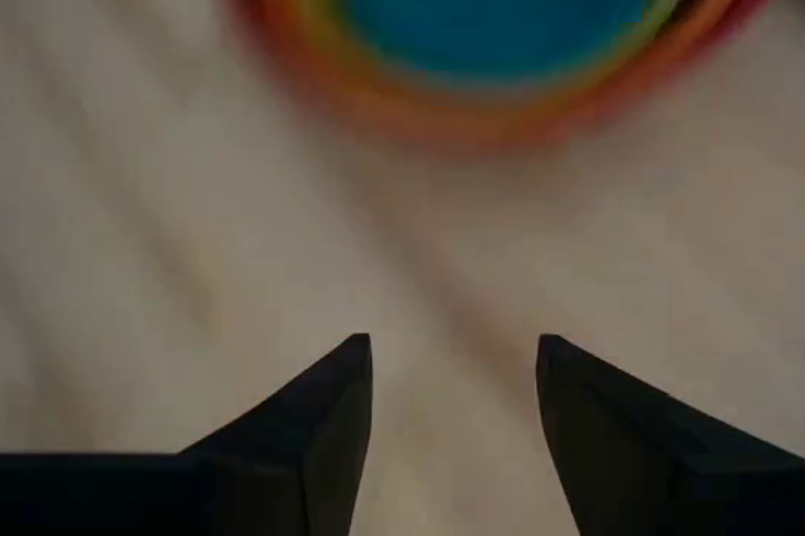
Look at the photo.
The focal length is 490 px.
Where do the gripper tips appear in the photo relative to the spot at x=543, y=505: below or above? In the photo, the gripper tips are above the spot at x=543, y=505.
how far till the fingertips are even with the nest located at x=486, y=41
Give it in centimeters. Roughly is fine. Approximately 17cm.
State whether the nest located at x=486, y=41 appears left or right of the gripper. Right, judging by the image.
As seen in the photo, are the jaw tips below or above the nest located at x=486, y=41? The jaw tips appear below the nest located at x=486, y=41 in the photo.
